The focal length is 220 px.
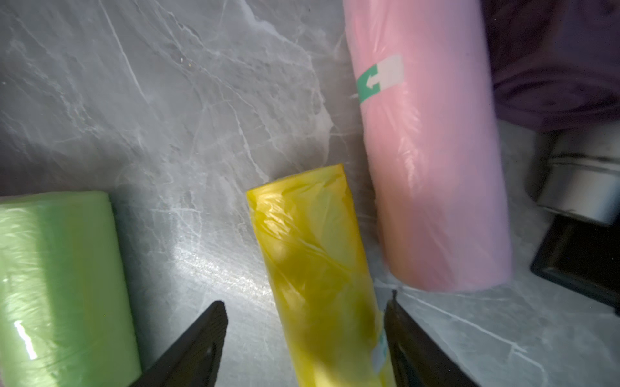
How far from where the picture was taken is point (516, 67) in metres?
0.08

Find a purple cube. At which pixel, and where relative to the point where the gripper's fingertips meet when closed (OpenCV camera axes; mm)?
(554, 60), offset (81, -90, -25)

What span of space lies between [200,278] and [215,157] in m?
0.07

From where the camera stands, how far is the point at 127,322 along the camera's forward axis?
5.24 inches

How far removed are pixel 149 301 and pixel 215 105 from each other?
0.12 metres

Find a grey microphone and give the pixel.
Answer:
(577, 187)

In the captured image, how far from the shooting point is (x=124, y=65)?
0.13m

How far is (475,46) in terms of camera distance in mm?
78

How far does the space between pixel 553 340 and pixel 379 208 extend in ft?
0.46

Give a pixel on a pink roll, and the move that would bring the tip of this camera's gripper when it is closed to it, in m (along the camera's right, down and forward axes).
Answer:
(429, 167), offset (0.047, -0.059, -0.013)

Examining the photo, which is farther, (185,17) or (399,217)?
(185,17)

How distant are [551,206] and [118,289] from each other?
0.780ft

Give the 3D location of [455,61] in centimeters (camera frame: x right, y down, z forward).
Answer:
(5.4, -4.3, 7.8)

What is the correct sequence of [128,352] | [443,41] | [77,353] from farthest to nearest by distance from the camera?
[128,352]
[77,353]
[443,41]

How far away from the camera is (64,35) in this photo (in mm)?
129

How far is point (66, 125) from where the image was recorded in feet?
0.44

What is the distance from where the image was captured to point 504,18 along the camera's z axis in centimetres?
8.8

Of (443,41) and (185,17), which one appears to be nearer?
(443,41)

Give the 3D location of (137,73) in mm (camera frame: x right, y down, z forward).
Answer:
(-99, -65, 128)

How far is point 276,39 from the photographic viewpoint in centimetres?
12.3
